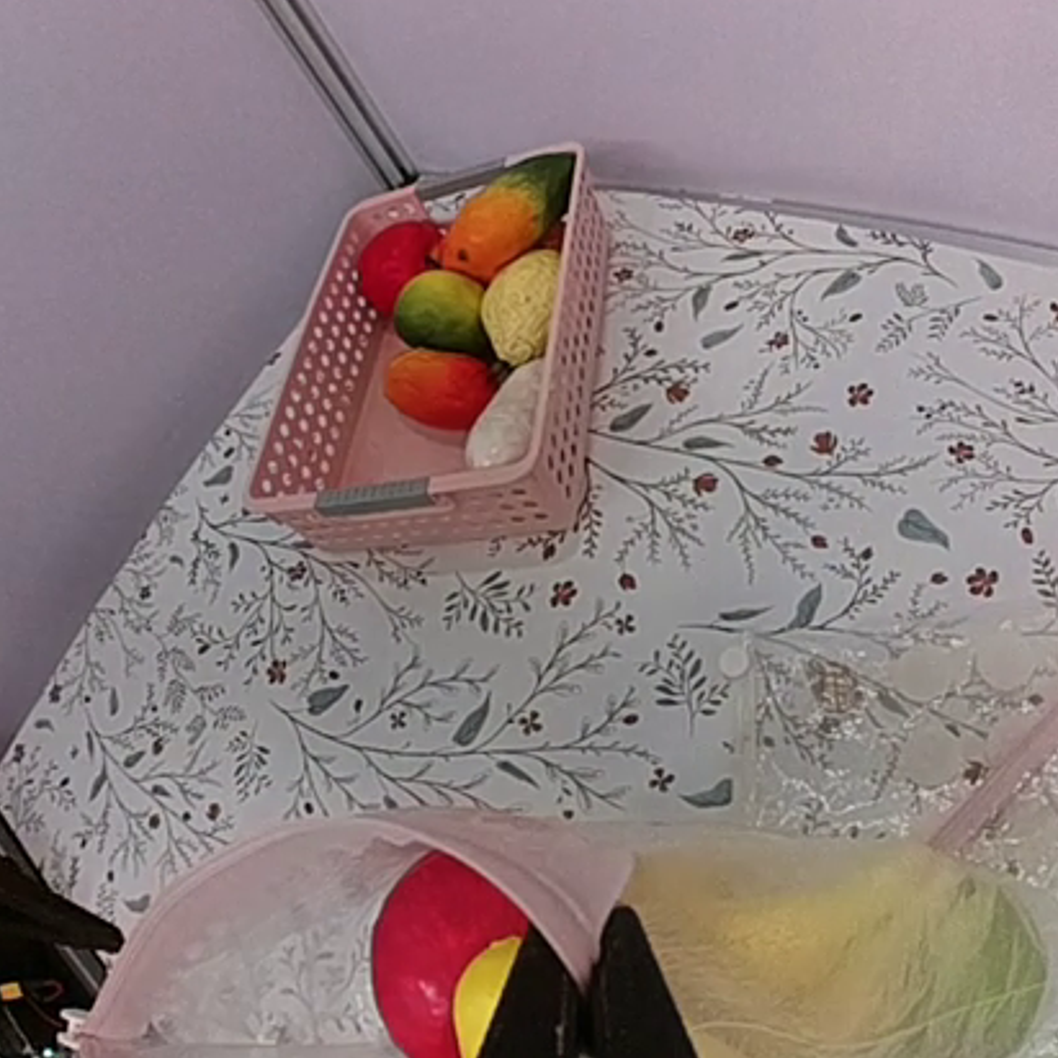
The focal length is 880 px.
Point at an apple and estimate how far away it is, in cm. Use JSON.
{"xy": [400, 253], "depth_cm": 64.2}
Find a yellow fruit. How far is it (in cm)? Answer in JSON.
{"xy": [521, 297], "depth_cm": 55.9}
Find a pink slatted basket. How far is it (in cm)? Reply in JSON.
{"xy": [423, 498], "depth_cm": 48.3}
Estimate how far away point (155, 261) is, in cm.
68.8
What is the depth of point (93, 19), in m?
0.568
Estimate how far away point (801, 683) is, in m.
0.427
